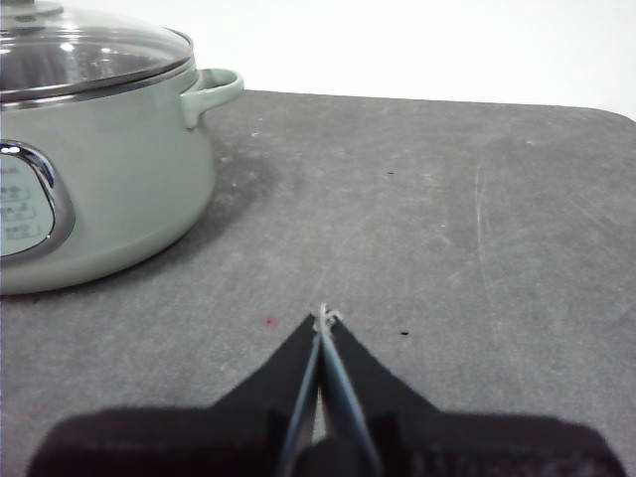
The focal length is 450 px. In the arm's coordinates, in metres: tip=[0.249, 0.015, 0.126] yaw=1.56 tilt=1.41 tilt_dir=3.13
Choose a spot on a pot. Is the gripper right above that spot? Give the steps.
Pot: pixel (106, 154)
Spot straight below the gripper: below the picture
Error right in the picture ≈ -0.130 m
Error up in the picture ≈ 0.153 m
Picture right, in the arm's axes = (cos(yaw), sin(yaw)) = (cos(1.56), sin(1.56)) = (0.011, 1.000)
Picture up, in the arm's axes = (-sin(yaw), cos(yaw)) = (-1.000, 0.011)
Move = error right · picture right + error up · picture up = -0.130 · (0.011, 1.000) + 0.153 · (-1.000, 0.011) = (-0.154, -0.128) m
New position = tip + move = (0.249, 0.015) + (-0.154, -0.128) = (0.095, -0.113) m
Distance to move = √((-0.154)² + (-0.128)²) = 0.200 m
Lined up (within 0.02 m)? 0.200 ≥ 0.02, so no
